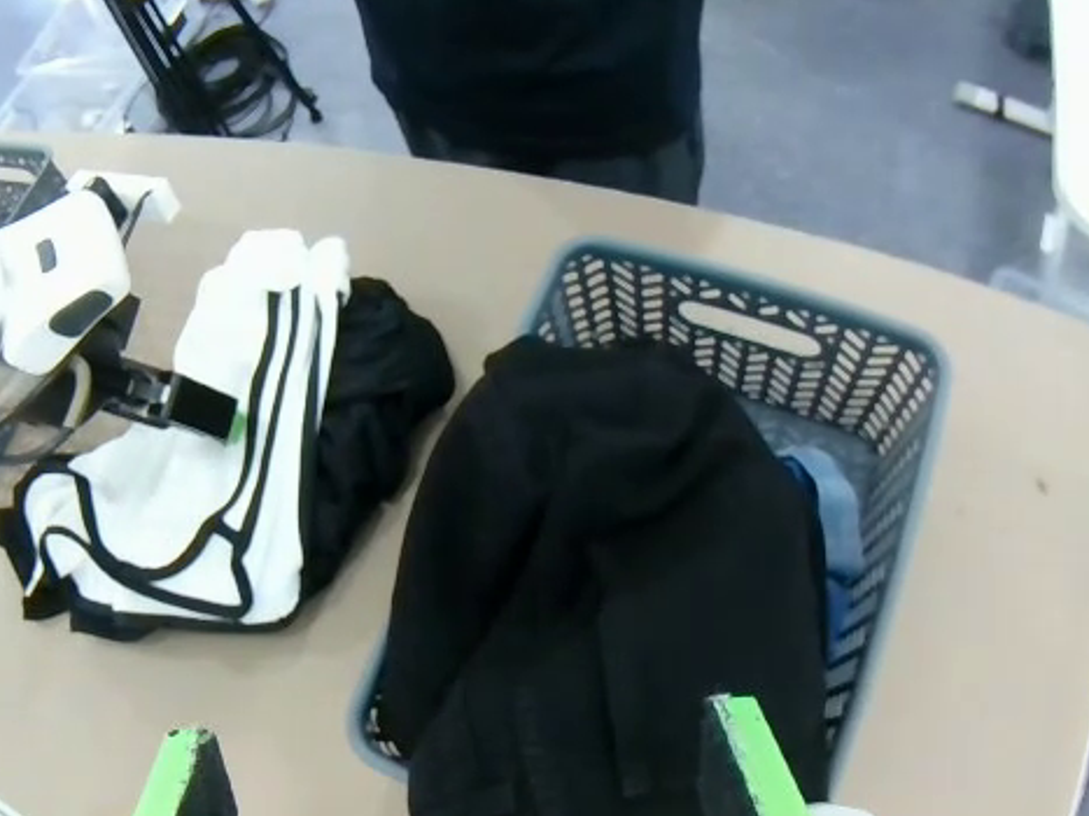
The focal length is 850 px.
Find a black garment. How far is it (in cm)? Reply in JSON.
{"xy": [614, 553], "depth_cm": 34.7}
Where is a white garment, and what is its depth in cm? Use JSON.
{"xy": [164, 497], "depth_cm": 52.5}
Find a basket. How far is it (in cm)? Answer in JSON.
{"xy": [842, 381], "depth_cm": 46.5}
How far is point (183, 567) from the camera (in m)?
0.507
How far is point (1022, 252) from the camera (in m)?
1.465
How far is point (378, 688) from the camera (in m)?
0.401
